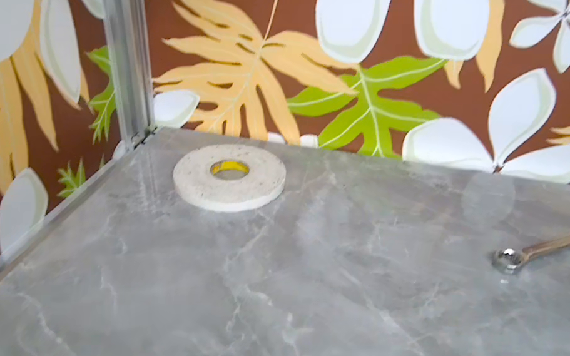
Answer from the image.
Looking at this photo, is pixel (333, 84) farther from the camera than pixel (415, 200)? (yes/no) Yes.
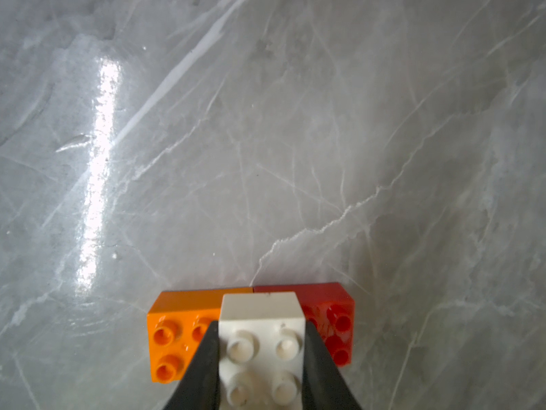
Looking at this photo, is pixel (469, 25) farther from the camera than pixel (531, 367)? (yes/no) No.
